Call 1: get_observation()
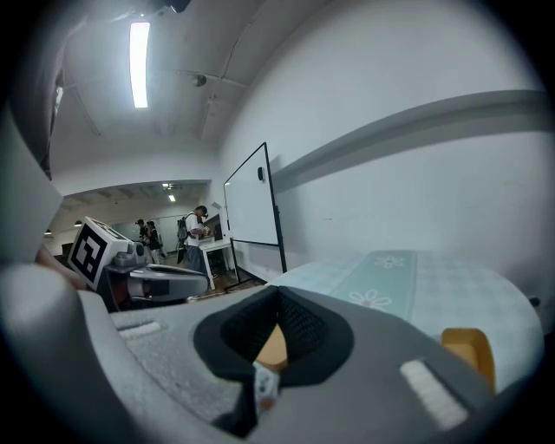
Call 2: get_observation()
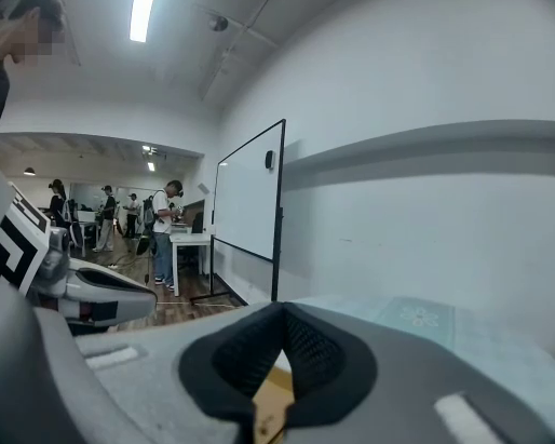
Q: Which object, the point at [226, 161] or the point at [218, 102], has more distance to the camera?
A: The point at [218, 102]
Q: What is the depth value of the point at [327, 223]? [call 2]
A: Approximately 1.03 metres
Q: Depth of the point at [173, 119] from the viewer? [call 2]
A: Approximately 2.21 metres
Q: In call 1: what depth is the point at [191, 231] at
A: Approximately 2.09 metres
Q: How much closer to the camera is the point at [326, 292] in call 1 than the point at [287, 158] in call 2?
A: 0.69 metres
